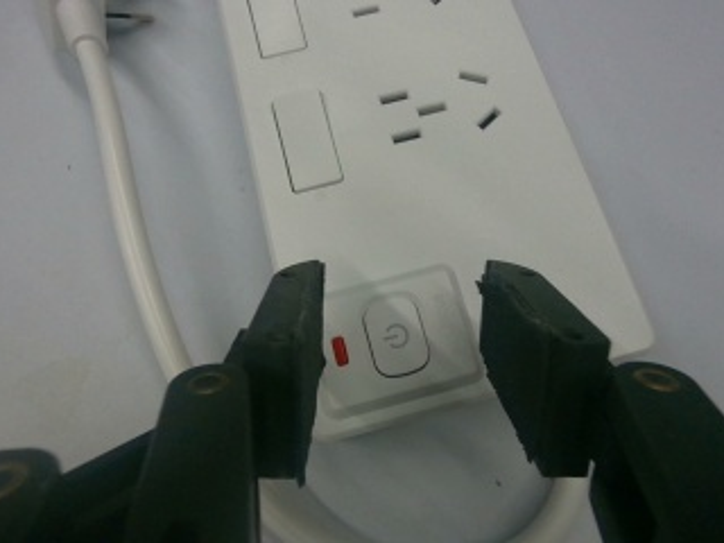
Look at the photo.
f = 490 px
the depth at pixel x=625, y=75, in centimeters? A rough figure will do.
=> 16 cm
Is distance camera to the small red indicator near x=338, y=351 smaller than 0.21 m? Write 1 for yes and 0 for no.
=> 1
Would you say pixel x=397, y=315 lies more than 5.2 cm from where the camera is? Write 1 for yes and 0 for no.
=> 1
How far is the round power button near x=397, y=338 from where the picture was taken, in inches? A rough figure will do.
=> 4 in
